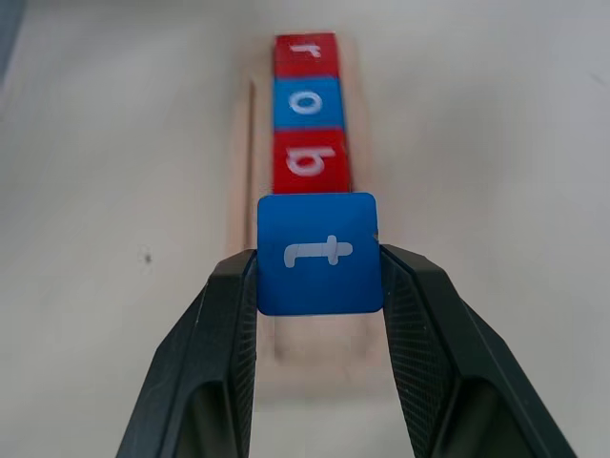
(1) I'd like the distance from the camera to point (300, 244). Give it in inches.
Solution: Maybe 3.8 in.
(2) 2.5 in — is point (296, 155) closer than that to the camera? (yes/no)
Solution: No
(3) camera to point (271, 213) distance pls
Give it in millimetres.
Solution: Looks like 101 mm.
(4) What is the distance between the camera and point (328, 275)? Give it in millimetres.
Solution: Its depth is about 93 mm.
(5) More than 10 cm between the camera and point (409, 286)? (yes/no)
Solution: No
